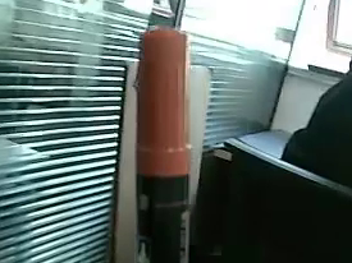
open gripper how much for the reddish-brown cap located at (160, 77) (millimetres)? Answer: Close to 10 millimetres.
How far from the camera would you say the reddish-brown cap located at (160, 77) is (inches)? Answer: 4 inches.
